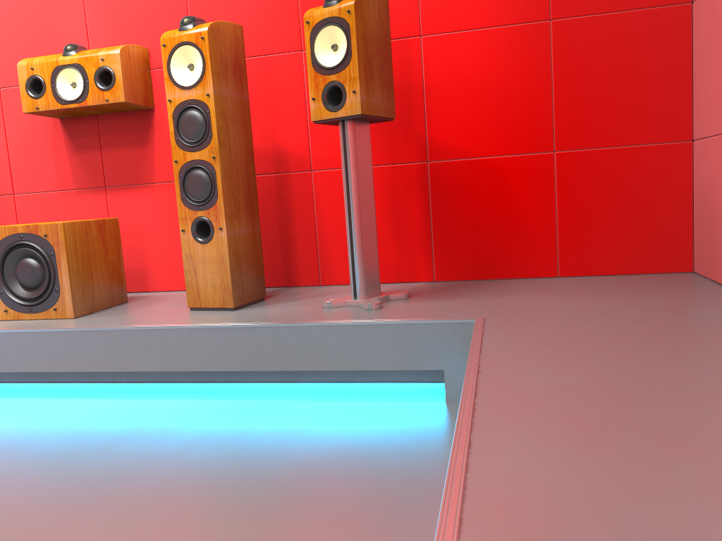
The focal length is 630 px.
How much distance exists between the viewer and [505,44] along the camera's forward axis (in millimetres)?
2448

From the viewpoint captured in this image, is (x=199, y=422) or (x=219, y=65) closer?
(x=199, y=422)

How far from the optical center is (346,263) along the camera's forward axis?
8.87 feet

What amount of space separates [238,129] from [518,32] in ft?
3.76

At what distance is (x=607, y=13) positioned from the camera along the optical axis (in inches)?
92.8

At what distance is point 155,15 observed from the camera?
2743 mm

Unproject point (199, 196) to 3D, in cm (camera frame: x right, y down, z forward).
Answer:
(-58, -27, 223)

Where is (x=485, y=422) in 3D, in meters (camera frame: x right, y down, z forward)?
(0.20, 0.25, 1.02)

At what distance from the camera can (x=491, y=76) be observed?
247 centimetres

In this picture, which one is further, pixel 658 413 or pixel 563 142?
pixel 563 142

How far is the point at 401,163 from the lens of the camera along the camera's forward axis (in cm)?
260

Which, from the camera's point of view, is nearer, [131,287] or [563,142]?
[563,142]

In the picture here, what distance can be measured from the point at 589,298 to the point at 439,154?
88 cm

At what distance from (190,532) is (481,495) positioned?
699 mm

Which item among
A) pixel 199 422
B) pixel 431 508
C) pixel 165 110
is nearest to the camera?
pixel 431 508

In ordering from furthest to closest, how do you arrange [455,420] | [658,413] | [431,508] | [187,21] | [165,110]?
[165,110]
[187,21]
[455,420]
[431,508]
[658,413]

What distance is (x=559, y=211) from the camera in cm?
249

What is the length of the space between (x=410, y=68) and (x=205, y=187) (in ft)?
3.19

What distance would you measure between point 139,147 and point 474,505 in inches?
99.2

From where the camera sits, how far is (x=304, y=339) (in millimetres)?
1944

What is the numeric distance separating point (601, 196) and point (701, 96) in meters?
0.48

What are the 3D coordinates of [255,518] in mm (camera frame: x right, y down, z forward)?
(-213, 501, 1263)

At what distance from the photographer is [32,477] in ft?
5.03
